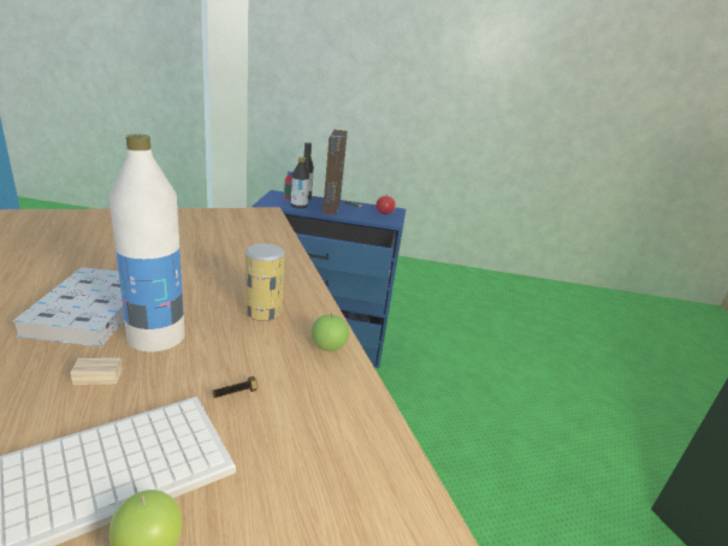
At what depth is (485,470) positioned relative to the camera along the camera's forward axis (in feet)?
5.419

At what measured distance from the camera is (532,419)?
193.2 cm

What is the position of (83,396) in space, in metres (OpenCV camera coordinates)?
(-0.371, 0.162, 0.589)

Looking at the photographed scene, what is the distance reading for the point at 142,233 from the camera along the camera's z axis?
612 millimetres

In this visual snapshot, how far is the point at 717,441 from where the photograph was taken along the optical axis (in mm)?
1409

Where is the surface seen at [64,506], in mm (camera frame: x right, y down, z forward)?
(-294, 229, 433)

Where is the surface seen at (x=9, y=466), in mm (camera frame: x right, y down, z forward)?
(-374, 203, 461)

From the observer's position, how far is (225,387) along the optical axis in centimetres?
62.3

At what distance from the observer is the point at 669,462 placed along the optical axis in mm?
1822

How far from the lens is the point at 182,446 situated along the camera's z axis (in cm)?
51.9

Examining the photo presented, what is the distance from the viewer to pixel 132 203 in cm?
59.3

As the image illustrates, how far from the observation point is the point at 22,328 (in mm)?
674
